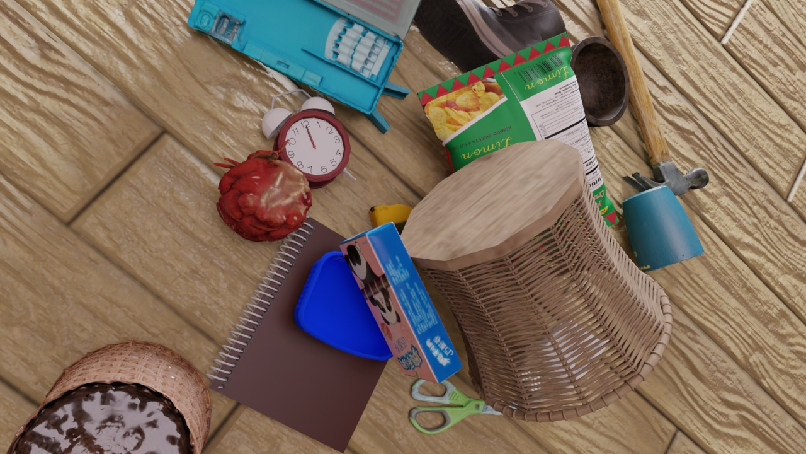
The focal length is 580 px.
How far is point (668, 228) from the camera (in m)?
0.765
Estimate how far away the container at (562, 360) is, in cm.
68.7
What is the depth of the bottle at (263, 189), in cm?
60.2
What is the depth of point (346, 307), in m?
0.592
